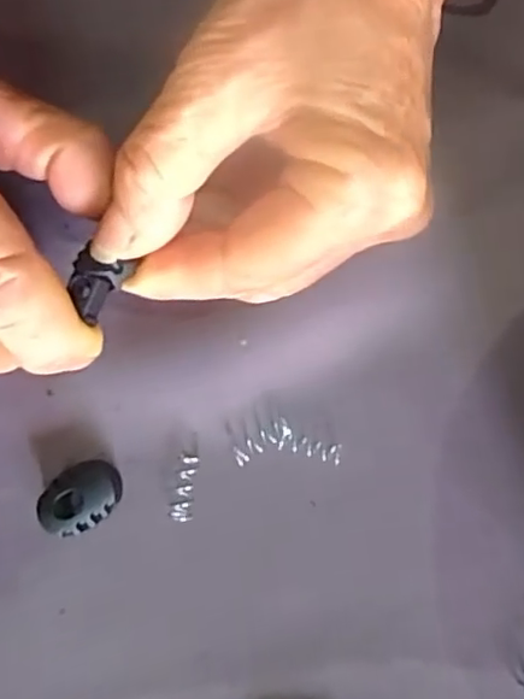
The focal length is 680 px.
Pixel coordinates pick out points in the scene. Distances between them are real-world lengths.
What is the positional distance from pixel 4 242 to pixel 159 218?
3.5cm

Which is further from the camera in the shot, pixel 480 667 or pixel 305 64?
pixel 480 667

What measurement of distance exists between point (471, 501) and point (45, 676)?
0.126 m

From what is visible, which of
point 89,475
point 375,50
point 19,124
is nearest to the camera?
point 375,50

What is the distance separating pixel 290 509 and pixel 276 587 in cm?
2.1

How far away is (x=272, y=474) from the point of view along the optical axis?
0.207m

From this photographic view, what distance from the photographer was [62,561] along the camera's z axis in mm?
208

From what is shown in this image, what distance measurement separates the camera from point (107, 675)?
0.669 ft

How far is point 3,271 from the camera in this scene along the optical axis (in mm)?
155

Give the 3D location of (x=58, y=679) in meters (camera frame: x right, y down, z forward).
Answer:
(-0.054, 0.088, 0.205)

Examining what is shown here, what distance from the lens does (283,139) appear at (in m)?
0.158

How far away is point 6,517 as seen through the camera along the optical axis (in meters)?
0.209

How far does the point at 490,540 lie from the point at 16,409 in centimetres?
14.0

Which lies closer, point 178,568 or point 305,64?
point 305,64

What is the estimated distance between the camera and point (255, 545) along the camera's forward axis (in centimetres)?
20.7

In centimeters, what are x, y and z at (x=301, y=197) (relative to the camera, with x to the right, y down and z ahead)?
(0.9, -3.5, 15.5)

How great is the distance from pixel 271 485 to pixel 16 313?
0.289 feet

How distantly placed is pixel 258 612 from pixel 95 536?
51 millimetres

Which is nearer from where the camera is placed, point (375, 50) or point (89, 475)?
point (375, 50)

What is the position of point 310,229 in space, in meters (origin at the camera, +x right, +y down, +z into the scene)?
(0.011, -0.028, 0.155)

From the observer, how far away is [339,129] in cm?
14.7

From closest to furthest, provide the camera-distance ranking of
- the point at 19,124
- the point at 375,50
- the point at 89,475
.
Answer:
the point at 375,50, the point at 19,124, the point at 89,475

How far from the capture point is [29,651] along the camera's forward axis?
20.6 cm
